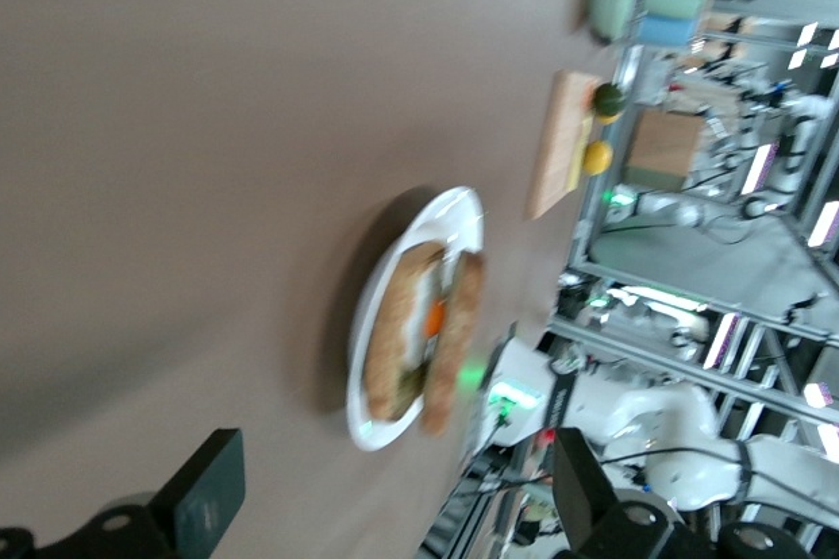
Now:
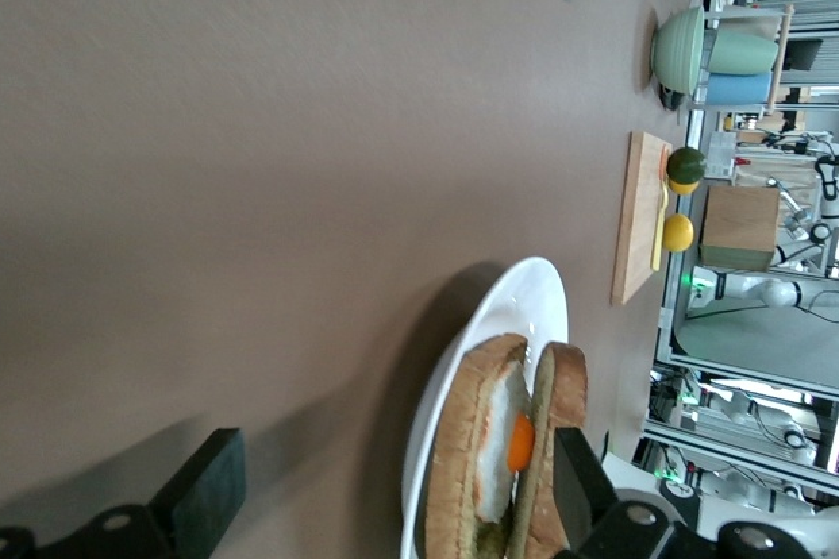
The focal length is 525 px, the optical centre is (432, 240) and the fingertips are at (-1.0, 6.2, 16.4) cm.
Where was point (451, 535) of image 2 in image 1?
[380, 375]
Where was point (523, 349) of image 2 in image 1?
[442, 253]
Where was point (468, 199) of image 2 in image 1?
[411, 140]
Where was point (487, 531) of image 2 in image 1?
[409, 375]
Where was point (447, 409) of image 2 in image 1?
[387, 291]
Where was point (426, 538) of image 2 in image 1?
[365, 378]
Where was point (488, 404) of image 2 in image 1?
[414, 289]
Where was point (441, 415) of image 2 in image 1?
[381, 295]
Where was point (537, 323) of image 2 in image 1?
[456, 234]
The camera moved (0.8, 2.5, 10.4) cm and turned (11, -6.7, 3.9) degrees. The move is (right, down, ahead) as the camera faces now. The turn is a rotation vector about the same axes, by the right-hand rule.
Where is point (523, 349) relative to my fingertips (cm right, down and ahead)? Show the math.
Same point in image 1: (442, 253)
Lens distortion: small, but the point shifts too little to triangulate reliably
Depth by eye ≈ 33.5 cm
Right of the camera = (x - centre x) × depth / focal length = (523 - 432) × 33.5 / 525 = 5.8 cm
Down from the camera = (y - centre y) × depth / focal length = (349 - 240) × 33.5 / 525 = 7.0 cm
From the fingertips = (right, down, depth) - fingertips = (5.8, 7.0, 33.5) - (-1.0, 6.2, 16.4) = (6.8, 0.8, 17.1) cm
Between the fingers? no
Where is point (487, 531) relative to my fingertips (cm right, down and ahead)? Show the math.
Same point in image 1: (409, 375)
Lens distortion: small
With the camera's turn undone = (409, 375) rotated by (-11, 6.7, -3.9) degrees = (485, 489)
Shift in y = 489 - 531 = -42 px
Pixels from centre = 489 - 240 = 249 px
Depth = (focal length × move down - pixels from centre × move ahead) / shift = (525 × 2.5 - 249 × 10.4) / (-42) = (1312.5 - 2589.6) / (-42) = -1277.1 / (-42) = 30.4 cm
Right of the camera ≈ 3.2 cm
Down from the camera ≈ 17.0 cm
From the fingertips = (right, down, depth) - fingertips = (3.2, 17.0, 30.4) - (-1.0, 6.2, 16.4) = (4.2, 10.8, 14.0) cm
Between the fingers? no
